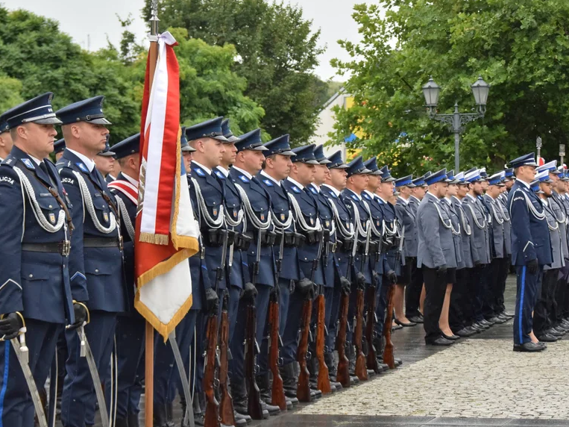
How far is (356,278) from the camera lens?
11822 millimetres

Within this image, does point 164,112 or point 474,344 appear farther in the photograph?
point 474,344

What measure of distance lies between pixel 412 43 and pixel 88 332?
2912 centimetres

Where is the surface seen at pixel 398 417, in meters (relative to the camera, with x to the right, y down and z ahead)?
(0.91, 1.62, 9.42)

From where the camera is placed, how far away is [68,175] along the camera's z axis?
24.0ft

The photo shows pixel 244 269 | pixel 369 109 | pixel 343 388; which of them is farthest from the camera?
pixel 369 109

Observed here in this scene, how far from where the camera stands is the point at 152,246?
7.71 meters

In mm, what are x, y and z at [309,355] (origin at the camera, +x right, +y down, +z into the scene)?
(228, 1317, 11011)

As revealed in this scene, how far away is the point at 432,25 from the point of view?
116ft

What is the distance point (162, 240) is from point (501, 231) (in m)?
10.7

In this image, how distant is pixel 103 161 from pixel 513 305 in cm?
1385

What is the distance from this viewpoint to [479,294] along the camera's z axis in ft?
58.7

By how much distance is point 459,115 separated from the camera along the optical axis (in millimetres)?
22500

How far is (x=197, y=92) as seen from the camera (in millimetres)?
40273

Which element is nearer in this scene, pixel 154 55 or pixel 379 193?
pixel 154 55

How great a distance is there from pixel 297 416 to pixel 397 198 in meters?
7.89

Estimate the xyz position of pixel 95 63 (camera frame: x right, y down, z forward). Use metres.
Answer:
(-5.12, -4.06, 32.50)

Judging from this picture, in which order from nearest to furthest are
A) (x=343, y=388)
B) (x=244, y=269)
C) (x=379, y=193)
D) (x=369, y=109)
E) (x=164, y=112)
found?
(x=164, y=112)
(x=244, y=269)
(x=343, y=388)
(x=379, y=193)
(x=369, y=109)

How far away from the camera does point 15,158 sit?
22.1ft

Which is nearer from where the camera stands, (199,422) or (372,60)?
(199,422)

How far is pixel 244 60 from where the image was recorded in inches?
1907

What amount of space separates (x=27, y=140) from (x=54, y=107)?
2462 centimetres

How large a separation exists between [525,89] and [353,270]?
23.1 meters
